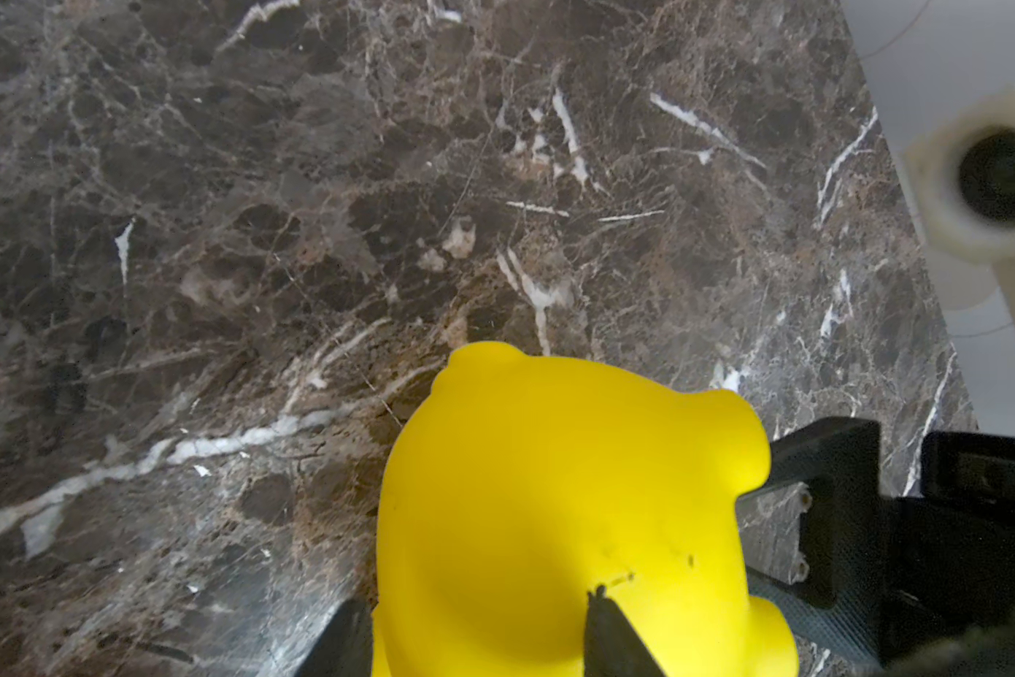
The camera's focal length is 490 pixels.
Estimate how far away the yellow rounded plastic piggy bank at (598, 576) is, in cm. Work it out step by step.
Physical size ≈ 8.3 cm
Opposite edges: (378, 561), (747, 587)
Size in the image = √((747 − 378)² + (587 − 561)²) = 370 px
Distance = focal length × physical size ÷ size in the image = 490 × 8.3 ÷ 370 = 11.0 cm
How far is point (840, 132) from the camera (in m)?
0.298
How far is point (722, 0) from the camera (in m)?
0.259
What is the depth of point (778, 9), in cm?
27.8
